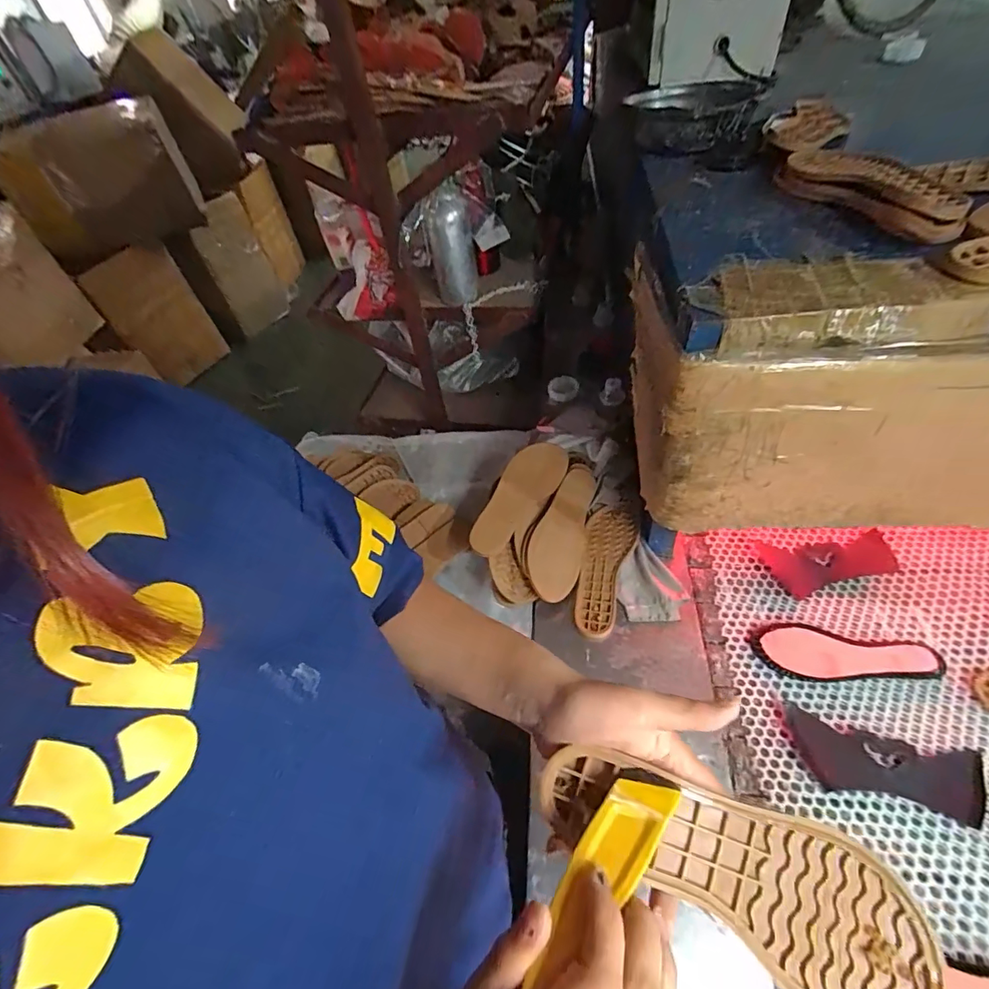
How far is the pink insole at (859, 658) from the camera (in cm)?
65.3
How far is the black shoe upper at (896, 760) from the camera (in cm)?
57.5
